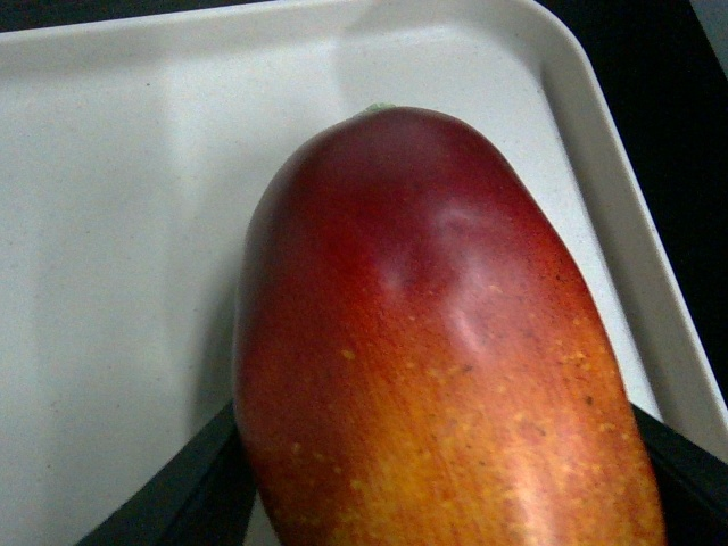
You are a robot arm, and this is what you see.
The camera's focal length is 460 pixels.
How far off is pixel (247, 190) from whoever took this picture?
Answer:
4.7 inches
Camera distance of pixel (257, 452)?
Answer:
2.6 inches
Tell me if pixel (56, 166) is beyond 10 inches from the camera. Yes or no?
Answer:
no
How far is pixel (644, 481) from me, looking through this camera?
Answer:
2.4 inches
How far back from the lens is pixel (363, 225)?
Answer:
2.6 inches
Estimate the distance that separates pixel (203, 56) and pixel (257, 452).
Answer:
4.2 inches
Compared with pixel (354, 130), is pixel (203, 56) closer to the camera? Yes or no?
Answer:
no
